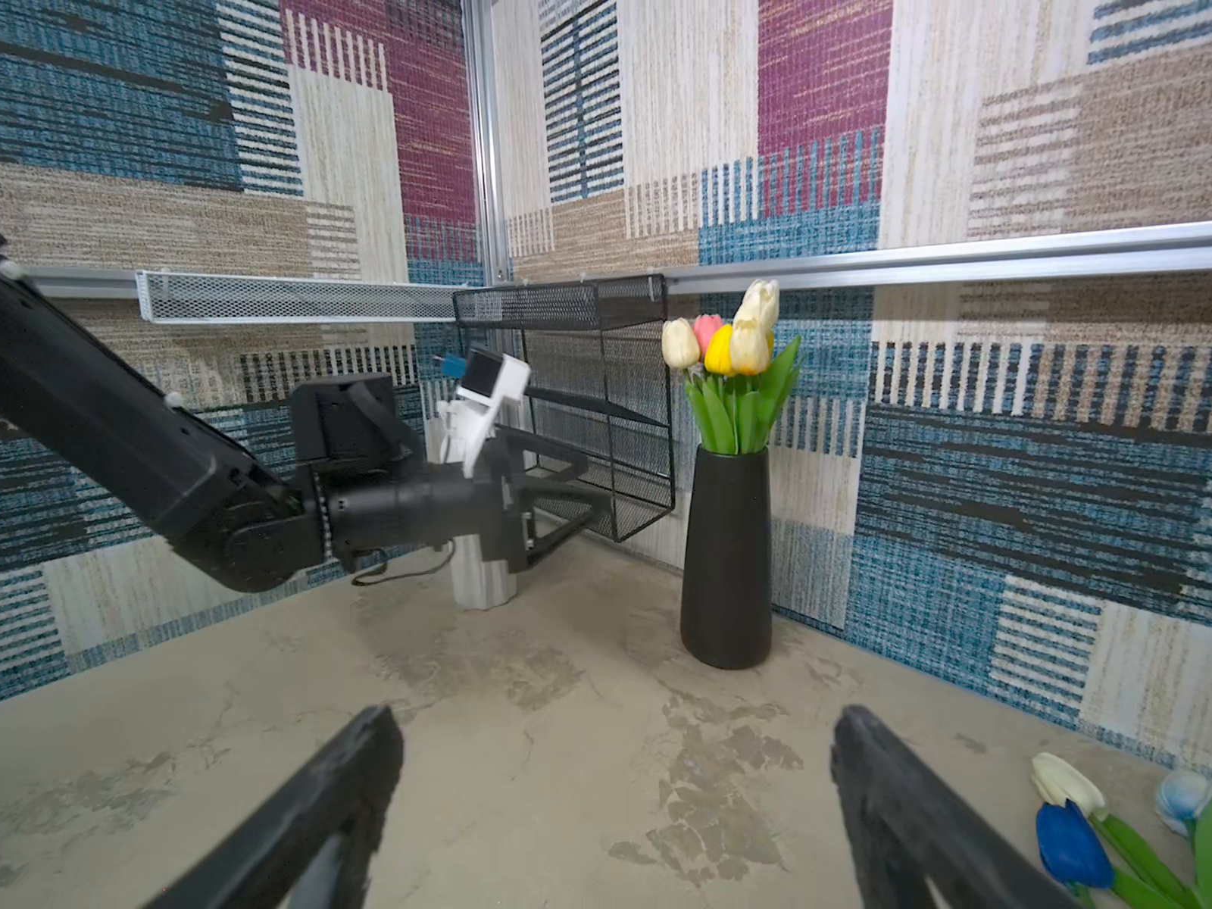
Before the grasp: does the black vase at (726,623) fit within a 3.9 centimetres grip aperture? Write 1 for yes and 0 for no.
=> 0
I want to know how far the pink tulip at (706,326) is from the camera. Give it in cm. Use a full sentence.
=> Relative to the camera, the pink tulip at (706,326) sits at a depth of 49.3 centimetres.
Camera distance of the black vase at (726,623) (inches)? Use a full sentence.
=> The distance from the camera to the black vase at (726,623) is 20.5 inches.
